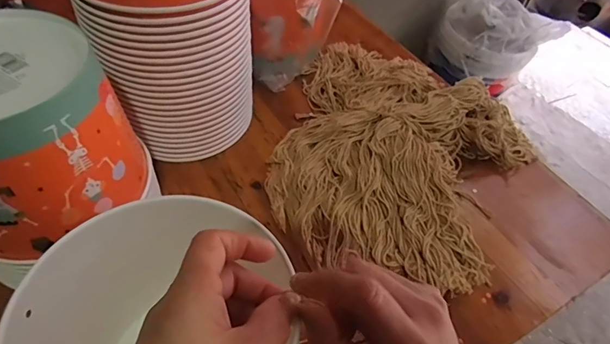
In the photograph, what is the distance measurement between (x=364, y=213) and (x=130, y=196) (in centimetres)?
22.3

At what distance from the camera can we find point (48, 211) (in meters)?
0.313

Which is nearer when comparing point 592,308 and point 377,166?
point 377,166

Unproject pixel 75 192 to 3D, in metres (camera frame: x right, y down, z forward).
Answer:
(-0.171, 0.016, 0.319)

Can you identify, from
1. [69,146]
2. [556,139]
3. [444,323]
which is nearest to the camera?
[444,323]

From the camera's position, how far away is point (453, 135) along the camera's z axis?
20.55 inches

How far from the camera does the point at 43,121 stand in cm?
27.9

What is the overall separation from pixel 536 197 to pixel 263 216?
321 millimetres

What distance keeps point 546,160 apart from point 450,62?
519 millimetres

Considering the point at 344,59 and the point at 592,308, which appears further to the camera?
the point at 592,308

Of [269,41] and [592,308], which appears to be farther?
[592,308]

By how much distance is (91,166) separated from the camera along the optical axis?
31.8 cm

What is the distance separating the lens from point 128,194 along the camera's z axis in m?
0.369

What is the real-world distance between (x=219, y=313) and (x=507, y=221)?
382 millimetres

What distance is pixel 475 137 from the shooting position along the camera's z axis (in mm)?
510

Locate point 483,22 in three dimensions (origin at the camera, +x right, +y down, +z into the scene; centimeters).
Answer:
(52.5, -44.2, 125.5)

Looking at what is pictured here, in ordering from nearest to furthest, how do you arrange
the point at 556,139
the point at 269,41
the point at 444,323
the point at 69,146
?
the point at 444,323
the point at 69,146
the point at 269,41
the point at 556,139

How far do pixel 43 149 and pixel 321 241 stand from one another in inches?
9.79

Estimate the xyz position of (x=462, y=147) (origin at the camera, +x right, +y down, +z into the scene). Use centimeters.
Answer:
(19.4, -3.0, 52.3)

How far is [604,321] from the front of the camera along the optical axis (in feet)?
3.729

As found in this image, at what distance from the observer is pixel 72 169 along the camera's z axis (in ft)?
1.003

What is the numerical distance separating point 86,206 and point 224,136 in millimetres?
192

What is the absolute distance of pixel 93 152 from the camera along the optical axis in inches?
12.45
